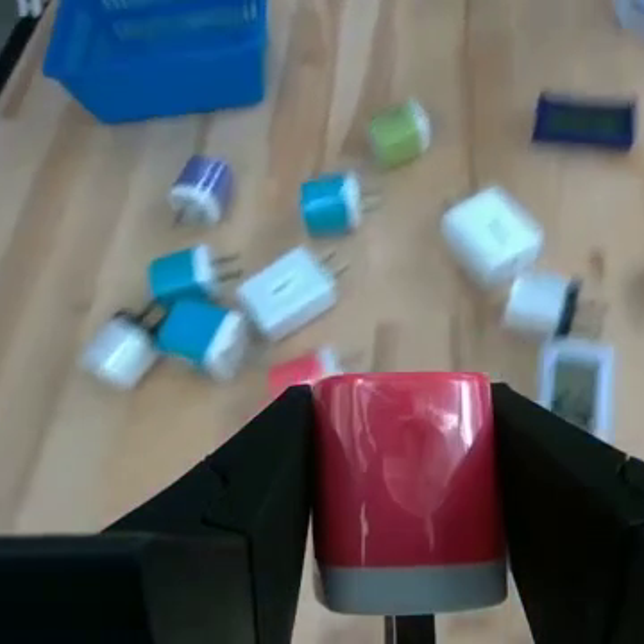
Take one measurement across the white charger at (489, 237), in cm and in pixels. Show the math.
Actual size ≈ 4.7 cm
Edge pixels: (458, 261), (525, 211)
Size in pixels = √((525 − 458)² + (261 − 211)²) = 84 px
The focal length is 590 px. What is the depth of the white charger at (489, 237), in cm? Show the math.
Distance from the camera = focal length × actual size ÷ size in pixels = 590 × 4.7 ÷ 84 = 33.0 cm
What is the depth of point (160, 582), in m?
0.04
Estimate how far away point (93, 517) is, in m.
0.30
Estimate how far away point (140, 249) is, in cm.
38.0
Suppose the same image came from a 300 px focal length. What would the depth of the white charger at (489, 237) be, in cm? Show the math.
Distance from the camera = focal length × actual size ÷ size in pixels = 300 × 4.7 ÷ 84 = 16.8 cm
